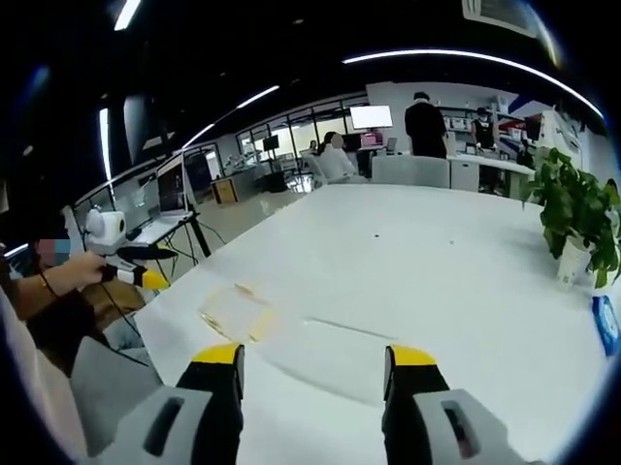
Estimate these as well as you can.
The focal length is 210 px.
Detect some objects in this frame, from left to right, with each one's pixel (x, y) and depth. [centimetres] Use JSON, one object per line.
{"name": "computer monitor", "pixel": [170, 176], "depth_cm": 64.5}
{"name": "laptop", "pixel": [171, 176], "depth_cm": 63.9}
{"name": "computer monitor", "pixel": [272, 142], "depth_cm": 436.0}
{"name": "grey chair", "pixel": [319, 179], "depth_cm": 247.8}
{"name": "computer monitor", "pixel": [367, 116], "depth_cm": 244.1}
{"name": "grey chair", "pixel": [391, 143], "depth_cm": 382.2}
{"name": "grey chair", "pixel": [397, 170], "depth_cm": 99.2}
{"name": "grey chair", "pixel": [429, 171], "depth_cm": 89.3}

